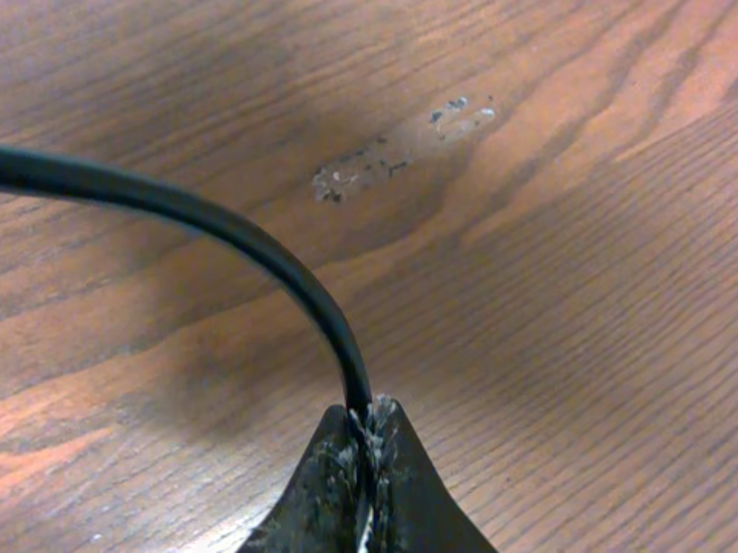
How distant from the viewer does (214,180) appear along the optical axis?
0.605ft

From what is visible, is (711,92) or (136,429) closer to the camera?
(136,429)

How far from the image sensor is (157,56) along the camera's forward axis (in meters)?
0.192

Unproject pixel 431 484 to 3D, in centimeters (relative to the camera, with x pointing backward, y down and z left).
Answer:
(-6.8, 2.8, -0.8)

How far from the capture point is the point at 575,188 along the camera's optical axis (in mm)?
209

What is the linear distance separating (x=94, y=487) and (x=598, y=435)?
0.576 feet

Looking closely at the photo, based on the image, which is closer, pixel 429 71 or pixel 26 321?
pixel 26 321

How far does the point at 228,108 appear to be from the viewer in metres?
0.192

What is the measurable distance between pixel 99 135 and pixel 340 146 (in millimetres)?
91

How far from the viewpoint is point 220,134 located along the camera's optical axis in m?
0.189

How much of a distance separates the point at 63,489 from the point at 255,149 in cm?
13.3

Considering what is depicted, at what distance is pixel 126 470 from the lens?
6.22 inches

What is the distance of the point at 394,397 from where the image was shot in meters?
0.178

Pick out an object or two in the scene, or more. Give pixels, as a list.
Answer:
- black cable [172,201]

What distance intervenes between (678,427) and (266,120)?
197 mm

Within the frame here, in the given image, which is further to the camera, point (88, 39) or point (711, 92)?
point (711, 92)

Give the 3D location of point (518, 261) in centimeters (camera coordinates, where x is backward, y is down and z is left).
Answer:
(-19.7, -0.6, -5.8)

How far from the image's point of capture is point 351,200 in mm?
192
